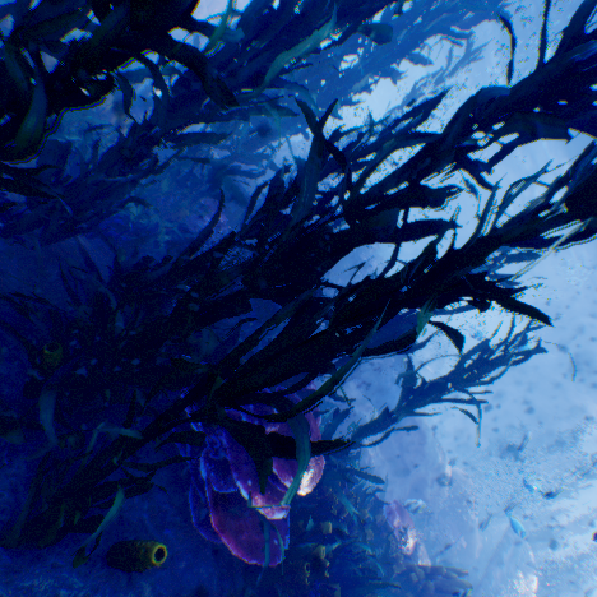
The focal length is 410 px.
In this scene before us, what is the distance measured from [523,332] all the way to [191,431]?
3934 millimetres

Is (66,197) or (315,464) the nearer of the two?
(66,197)

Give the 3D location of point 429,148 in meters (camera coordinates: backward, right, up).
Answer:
(-2.46, 0.81, 0.91)

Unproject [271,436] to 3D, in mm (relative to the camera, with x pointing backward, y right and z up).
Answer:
(-2215, -139, -757)

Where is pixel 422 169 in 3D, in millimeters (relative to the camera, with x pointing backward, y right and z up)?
(-2427, 759, 775)

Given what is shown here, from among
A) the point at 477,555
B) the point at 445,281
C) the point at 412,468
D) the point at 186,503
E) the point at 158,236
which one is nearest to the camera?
the point at 445,281

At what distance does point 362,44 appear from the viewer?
22.4ft

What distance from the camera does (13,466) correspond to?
3017mm

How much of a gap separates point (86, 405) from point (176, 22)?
272 cm

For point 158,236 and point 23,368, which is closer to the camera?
point 23,368

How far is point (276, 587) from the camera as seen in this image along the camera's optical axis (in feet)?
13.2

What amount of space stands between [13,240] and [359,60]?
17.4 feet

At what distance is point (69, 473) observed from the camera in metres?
3.19

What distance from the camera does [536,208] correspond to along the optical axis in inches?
74.8

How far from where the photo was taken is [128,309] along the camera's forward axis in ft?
11.7

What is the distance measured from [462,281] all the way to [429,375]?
44.2 metres

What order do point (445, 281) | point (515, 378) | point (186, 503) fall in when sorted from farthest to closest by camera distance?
point (515, 378) > point (186, 503) > point (445, 281)

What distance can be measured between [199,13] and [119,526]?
58.4ft

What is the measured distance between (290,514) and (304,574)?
2.53 feet

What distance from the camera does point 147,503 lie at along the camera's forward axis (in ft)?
11.4

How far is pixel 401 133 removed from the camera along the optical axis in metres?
3.07

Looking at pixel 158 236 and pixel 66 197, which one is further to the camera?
pixel 158 236

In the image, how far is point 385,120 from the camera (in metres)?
3.28
